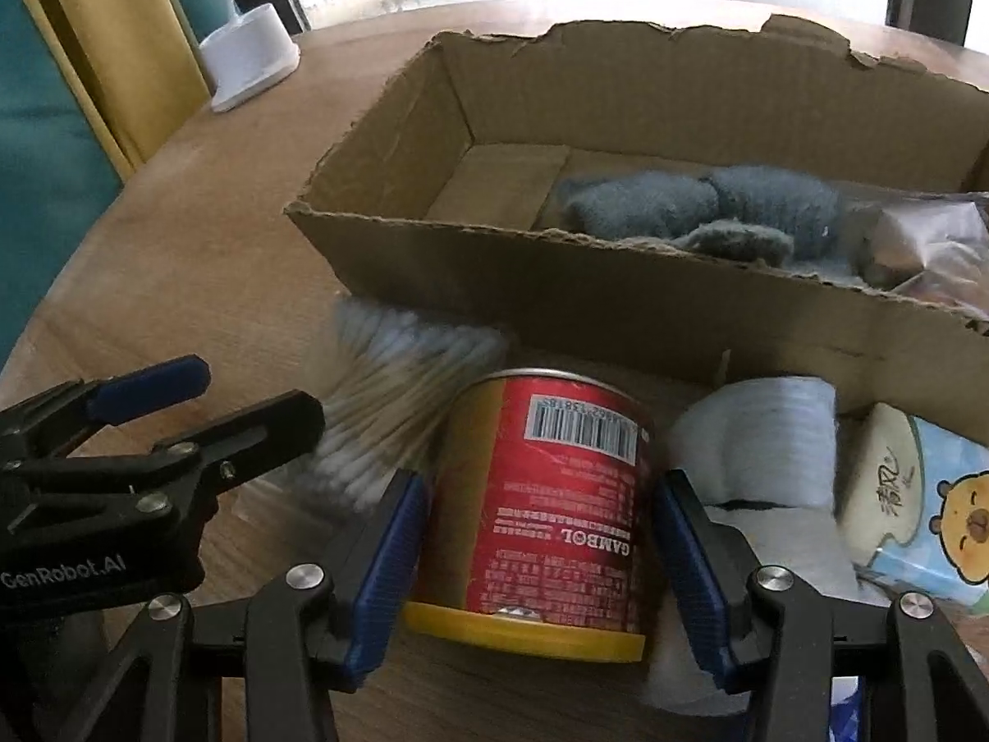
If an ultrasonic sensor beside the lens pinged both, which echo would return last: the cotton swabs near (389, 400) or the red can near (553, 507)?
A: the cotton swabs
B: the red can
A
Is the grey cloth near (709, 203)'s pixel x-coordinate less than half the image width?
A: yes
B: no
B
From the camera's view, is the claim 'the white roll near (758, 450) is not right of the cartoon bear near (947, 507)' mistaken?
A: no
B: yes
A
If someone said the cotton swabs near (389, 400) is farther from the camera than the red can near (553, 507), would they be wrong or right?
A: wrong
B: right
B
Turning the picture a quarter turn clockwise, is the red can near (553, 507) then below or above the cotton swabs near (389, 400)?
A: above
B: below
B
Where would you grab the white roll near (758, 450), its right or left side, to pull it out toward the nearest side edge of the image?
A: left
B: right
B
